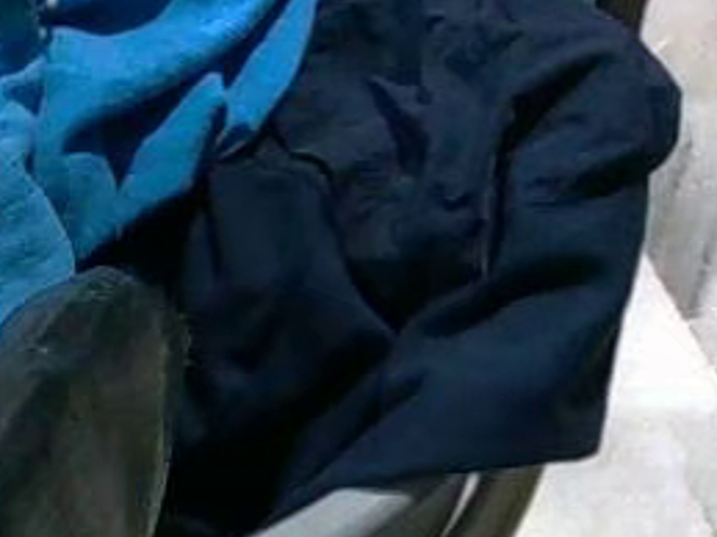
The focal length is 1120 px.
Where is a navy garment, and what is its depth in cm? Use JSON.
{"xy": [405, 272], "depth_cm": 31.2}
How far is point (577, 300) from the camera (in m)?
0.296
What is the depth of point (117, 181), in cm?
29.3
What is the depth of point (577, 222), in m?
0.301
